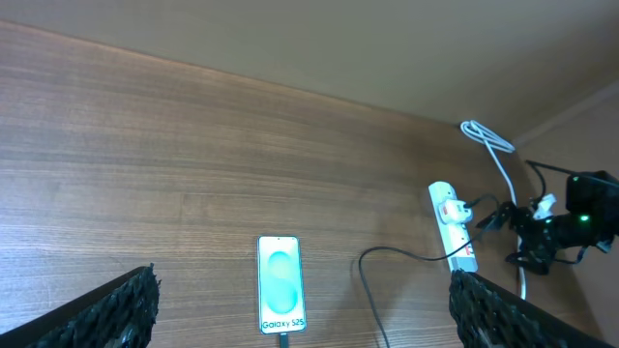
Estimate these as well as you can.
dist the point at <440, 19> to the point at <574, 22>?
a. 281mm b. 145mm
a
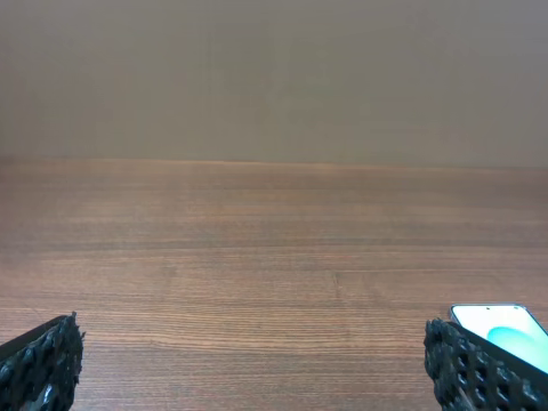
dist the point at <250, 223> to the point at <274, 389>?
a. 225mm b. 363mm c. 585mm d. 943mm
a
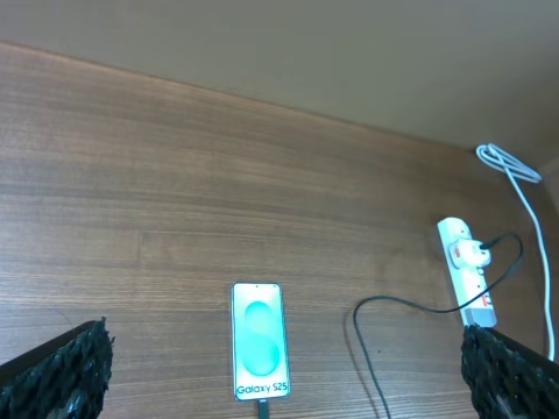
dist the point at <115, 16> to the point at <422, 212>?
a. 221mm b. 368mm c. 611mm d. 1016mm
c
